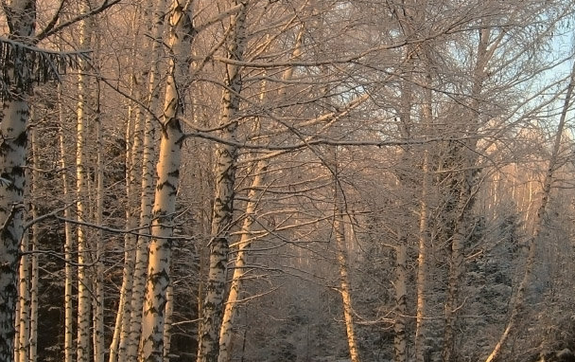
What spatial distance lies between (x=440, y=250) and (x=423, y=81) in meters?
10.5

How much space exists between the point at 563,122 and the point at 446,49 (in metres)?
6.74

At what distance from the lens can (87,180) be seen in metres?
13.1

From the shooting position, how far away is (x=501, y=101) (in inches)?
405

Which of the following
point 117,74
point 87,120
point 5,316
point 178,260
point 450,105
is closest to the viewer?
point 5,316

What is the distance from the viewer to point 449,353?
16.2 m

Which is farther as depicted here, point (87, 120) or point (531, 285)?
point (531, 285)

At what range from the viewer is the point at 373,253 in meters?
17.4

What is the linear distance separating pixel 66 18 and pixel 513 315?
10606 millimetres

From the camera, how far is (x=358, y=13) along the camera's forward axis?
8297 mm

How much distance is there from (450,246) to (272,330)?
46.6ft

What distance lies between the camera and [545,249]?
21027 mm

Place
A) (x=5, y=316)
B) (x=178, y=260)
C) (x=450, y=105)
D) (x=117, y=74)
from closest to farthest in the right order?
(x=5, y=316)
(x=450, y=105)
(x=117, y=74)
(x=178, y=260)

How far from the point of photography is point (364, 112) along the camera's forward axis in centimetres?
790

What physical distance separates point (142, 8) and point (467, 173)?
7.58m

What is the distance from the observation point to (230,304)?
11.8 m

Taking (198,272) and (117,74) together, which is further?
(198,272)

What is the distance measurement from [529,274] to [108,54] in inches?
398

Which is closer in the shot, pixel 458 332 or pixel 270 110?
pixel 270 110

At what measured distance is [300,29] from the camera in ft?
30.3

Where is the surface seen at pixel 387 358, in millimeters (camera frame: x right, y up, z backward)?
(3724, -6603, -25817)

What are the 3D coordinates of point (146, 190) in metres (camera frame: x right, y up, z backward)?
(-2.04, -0.13, -10.70)

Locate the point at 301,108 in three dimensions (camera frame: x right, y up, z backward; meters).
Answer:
(0.17, 0.83, -8.11)
